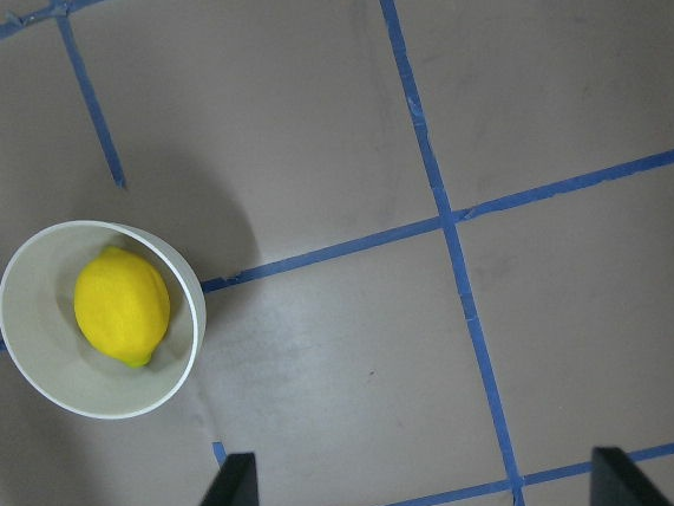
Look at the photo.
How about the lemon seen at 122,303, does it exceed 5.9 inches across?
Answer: No
